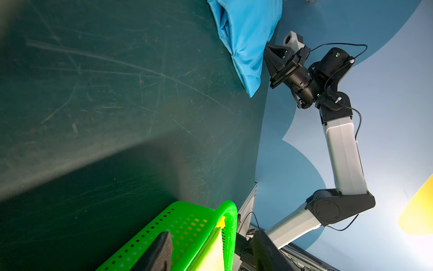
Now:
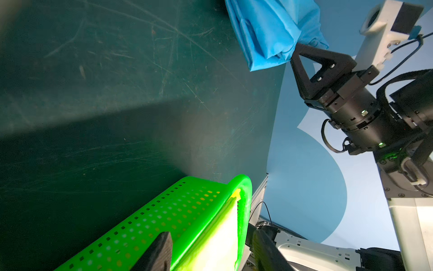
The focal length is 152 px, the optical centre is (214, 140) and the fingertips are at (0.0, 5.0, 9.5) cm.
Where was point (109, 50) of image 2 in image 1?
[100, 105]
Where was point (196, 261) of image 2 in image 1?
out of view
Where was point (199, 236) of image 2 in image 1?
[186, 269]
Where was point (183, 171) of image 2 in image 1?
[172, 196]
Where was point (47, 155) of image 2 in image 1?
[41, 207]
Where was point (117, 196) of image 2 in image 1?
[108, 231]
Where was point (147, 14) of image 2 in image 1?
[135, 68]
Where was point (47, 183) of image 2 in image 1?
[41, 232]
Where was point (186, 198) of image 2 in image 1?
[175, 228]
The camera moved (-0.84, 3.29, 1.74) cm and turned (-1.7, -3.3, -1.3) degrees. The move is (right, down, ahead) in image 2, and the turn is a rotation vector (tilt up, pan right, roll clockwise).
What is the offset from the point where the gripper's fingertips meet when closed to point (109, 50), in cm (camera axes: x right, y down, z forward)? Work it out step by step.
Same point in image 1: (100, 105)
Lens distortion: small
Corrected for the turn = (100, 105) rotated by (1.7, 3.3, 1.3) degrees = (113, 99)
Parallax in y = 99 − 50 = 49 px
Pixels from centre = 99 − 140 = -41 px
Depth = (focal length × move down − pixels from centre × move ahead) ÷ parallax = (152 × 3.29 − (-41) × 1.74) ÷ 49 = (500.08 − (-71.34)) ÷ 49 = 571.42 ÷ 49 = 11.7 cm
Right of the camera ≈ -8.1 cm
Down from the camera ≈ -6.5 cm
From the fingertips = (right, down, depth) − fingertips = (-8.1, -6.5, 11.7) − (0.0, 5.0, 9.5) = (-8.1, -11.5, 2.2) cm
If I closed now, would that point be between the fingertips? no
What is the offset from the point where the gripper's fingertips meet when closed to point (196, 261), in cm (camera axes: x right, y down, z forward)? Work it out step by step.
Same point in image 1: out of view, so can't triangulate
Depth by eye ≈ 13.2 cm
Right of the camera ≈ -1.6 cm
Down from the camera ≈ 9.9 cm
From the fingertips = (right, down, depth) − fingertips = (-1.6, 9.9, 13.2) − (0.0, 5.0, 9.5) = (-1.6, 4.9, 3.7) cm
If I closed now, would that point be between the fingertips? no
